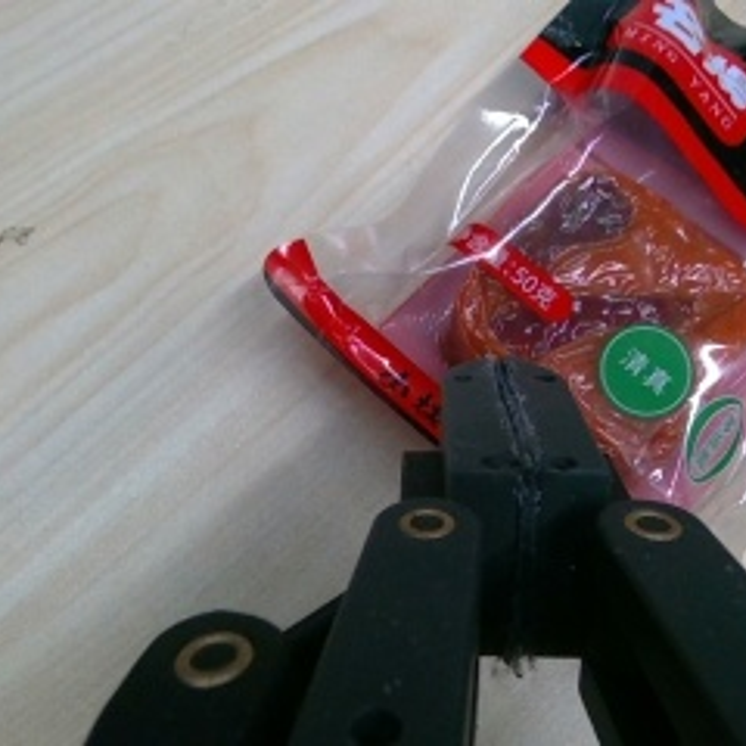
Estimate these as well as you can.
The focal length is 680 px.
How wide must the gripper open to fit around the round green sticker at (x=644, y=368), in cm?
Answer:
1.7
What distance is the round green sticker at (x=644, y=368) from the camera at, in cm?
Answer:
13.1
